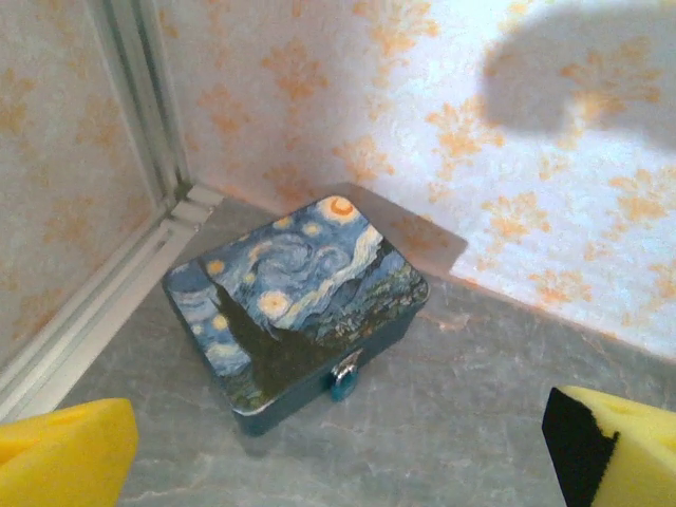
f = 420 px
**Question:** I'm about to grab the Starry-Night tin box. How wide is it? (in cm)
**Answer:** 17.2 centimetres

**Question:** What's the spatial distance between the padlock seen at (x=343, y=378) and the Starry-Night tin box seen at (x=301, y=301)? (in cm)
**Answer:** 7.2 centimetres

